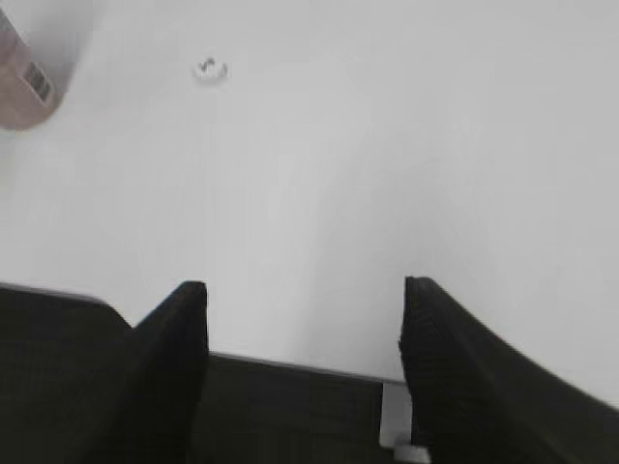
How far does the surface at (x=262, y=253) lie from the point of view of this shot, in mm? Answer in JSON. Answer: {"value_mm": 346}
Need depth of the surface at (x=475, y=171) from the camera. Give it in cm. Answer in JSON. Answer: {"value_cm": 37.3}
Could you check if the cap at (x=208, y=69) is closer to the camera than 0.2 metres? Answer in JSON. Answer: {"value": false}
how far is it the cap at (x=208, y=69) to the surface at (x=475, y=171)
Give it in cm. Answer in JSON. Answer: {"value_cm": 23.6}
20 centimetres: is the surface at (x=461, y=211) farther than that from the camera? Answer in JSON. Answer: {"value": true}
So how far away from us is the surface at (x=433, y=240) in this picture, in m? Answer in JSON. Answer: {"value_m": 0.352}
